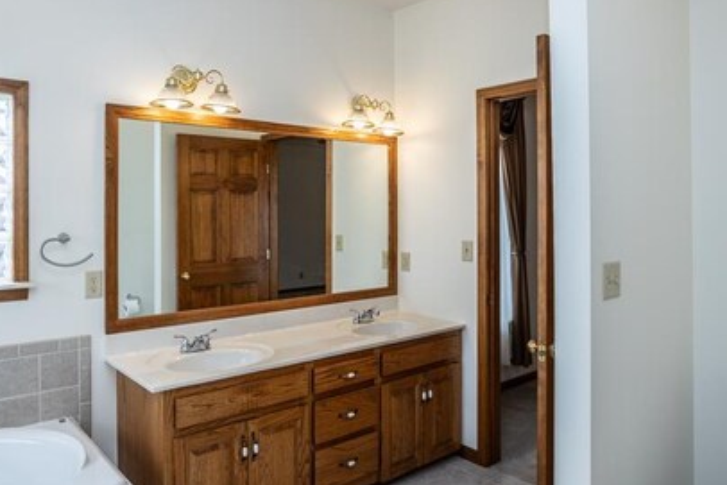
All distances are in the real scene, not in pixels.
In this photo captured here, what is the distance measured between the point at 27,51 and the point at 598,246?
2280mm

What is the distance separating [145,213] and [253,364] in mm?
851

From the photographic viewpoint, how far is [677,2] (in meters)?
2.22

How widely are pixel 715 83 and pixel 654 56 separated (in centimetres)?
39

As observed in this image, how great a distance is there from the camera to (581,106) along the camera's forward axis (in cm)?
173

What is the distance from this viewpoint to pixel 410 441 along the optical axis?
305cm

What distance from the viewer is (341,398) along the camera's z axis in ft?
8.90

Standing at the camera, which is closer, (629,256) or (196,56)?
(629,256)

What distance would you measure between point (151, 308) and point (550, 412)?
174 cm

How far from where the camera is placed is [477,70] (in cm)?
312

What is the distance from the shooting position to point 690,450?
2.40m

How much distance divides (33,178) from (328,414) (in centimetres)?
167

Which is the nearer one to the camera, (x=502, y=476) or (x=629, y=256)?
(x=629, y=256)

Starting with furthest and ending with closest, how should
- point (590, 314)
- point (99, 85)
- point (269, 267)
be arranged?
point (269, 267)
point (99, 85)
point (590, 314)

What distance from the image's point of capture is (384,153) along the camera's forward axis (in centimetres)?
352

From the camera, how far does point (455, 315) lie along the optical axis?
3323mm

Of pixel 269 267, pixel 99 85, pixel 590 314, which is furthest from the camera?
pixel 269 267

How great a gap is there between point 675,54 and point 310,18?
1.86m

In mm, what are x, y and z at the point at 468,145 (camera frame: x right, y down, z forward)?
(597, -564, 3178)

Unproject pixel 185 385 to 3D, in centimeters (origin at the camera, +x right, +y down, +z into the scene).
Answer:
(-69, 55, 214)

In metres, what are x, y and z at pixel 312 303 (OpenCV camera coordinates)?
(-0.30, 0.34, 3.17)

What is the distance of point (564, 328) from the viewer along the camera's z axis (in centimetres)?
183

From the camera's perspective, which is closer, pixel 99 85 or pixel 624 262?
pixel 624 262
